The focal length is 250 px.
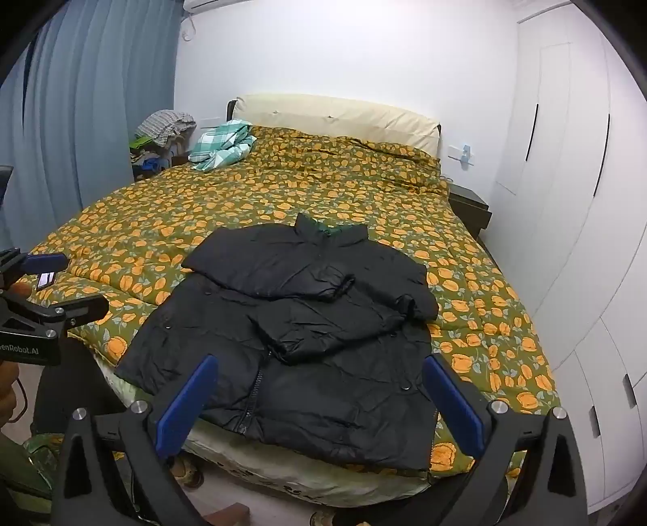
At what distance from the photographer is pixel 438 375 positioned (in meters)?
0.10

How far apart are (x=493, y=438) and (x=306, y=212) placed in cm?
90.5

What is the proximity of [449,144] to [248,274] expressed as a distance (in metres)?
1.95

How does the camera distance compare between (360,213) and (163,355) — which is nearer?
(163,355)

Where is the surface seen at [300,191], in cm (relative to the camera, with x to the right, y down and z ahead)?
(-7.8, -40.9, 111.0)

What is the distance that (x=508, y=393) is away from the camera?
1.127 feet

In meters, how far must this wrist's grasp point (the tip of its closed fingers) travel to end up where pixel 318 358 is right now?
0.21

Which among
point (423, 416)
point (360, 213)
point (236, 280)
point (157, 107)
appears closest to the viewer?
point (423, 416)

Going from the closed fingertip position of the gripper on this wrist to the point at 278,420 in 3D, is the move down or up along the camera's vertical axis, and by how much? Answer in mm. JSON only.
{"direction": "down", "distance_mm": 129}

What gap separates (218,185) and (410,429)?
48.40 inches

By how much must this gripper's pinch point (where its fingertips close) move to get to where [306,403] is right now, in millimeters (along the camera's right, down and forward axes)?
(-14, 111, 142)

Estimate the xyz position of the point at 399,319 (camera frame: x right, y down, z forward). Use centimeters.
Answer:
(14.5, 7.0, 41.7)

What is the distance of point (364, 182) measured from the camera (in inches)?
50.26

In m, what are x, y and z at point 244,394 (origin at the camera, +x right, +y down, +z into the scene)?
(-0.093, 0.148, 0.286)

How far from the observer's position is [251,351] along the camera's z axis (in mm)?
339

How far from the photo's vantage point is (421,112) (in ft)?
4.89

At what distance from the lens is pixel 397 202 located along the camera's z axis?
3.652 ft

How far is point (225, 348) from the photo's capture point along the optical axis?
0.33 meters

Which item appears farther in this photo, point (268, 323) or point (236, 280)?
point (236, 280)

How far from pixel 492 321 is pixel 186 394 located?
629mm

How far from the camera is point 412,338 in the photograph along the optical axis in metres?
0.40

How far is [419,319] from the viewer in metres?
0.44

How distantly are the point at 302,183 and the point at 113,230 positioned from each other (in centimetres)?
90.5

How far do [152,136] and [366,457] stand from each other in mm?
2501

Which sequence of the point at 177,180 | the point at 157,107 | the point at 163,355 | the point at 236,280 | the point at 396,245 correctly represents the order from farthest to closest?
the point at 157,107
the point at 177,180
the point at 396,245
the point at 236,280
the point at 163,355

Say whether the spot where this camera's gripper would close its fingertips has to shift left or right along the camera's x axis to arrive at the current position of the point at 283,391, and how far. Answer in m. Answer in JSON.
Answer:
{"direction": "left", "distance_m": 0.043}

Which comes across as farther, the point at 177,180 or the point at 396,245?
the point at 177,180
